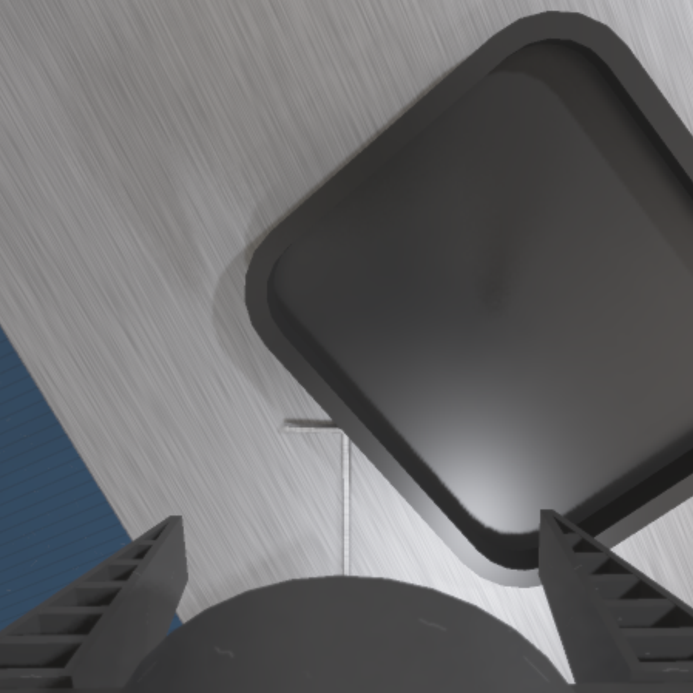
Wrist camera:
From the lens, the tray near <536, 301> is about 20.2 centimeters away.
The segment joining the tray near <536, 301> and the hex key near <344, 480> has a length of 8.4 centimeters.
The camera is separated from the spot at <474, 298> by 20.3 centimeters.
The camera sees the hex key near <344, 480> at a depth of 22.6 centimeters.
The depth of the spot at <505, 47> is 17.2 centimeters.
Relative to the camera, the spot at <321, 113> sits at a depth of 19.4 centimeters.
